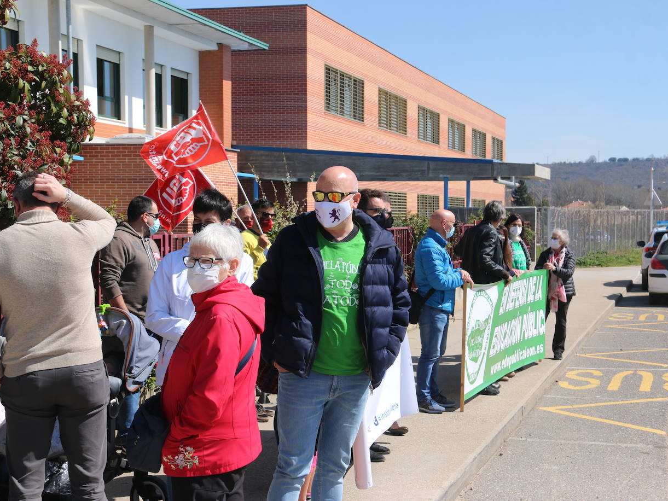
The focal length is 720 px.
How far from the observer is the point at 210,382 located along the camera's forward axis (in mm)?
2958

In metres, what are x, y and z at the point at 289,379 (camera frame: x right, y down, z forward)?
(-0.23, 0.67, 3.73)

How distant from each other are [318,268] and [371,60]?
2869 centimetres

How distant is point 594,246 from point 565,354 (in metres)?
25.2

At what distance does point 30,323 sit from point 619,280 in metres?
20.9

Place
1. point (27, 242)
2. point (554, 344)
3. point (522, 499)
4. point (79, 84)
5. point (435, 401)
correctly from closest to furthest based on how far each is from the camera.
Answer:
point (27, 242) → point (522, 499) → point (435, 401) → point (554, 344) → point (79, 84)

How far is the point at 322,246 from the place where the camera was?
377cm

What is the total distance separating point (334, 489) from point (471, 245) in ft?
14.5

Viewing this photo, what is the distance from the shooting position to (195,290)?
3253mm

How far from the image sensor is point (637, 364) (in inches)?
385

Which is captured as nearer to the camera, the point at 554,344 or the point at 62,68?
the point at 62,68

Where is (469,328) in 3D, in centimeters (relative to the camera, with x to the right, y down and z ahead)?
(129, 74, 685)

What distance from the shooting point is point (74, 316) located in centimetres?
340

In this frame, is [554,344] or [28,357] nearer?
[28,357]

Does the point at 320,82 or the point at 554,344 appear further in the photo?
the point at 320,82

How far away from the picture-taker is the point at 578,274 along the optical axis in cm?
2335

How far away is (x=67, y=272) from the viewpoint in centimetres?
334

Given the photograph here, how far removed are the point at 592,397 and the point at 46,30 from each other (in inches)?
525

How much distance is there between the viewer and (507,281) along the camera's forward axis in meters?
7.63

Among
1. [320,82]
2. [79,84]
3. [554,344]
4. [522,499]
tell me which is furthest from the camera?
[320,82]

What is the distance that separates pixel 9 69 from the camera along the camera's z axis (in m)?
4.92

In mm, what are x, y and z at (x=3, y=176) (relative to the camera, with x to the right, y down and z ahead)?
(-2201, -490, 4743)

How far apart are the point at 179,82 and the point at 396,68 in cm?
1619
